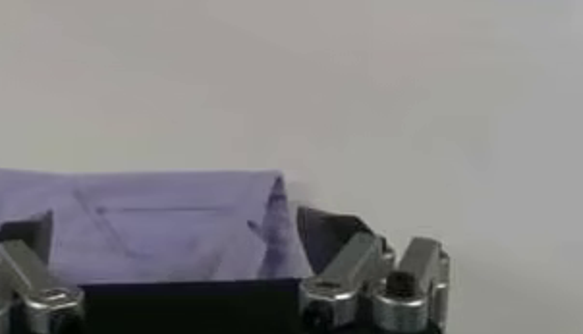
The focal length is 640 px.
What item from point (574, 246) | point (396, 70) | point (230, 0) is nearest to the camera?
point (574, 246)

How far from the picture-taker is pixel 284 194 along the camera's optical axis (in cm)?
35.7

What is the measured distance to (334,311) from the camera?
0.573 feet

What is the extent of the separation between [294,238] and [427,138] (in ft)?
0.44

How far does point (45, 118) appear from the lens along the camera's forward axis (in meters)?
0.40

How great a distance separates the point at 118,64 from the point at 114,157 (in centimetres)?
10.8

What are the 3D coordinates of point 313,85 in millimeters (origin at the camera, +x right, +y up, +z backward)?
(14, 58, -459)

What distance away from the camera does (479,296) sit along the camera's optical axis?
0.33 metres

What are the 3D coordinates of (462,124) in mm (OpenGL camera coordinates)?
(109, 28, -438)

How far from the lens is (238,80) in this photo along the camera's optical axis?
454mm

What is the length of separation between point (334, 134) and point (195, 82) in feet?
0.35

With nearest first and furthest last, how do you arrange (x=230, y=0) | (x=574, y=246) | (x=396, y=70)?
(x=574, y=246) → (x=396, y=70) → (x=230, y=0)

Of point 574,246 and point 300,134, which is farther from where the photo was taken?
point 300,134

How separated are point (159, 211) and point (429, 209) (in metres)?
0.15

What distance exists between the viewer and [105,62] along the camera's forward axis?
0.46 meters

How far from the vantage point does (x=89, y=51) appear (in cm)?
46.7

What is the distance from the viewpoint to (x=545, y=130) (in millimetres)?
442

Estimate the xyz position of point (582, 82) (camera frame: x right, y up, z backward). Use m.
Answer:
(0.207, 0.062, -0.495)

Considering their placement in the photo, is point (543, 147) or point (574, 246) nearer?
point (574, 246)

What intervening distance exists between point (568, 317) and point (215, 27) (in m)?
0.32

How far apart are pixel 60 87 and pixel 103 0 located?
5.37 inches

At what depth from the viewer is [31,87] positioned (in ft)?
1.39

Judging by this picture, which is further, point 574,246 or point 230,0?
point 230,0
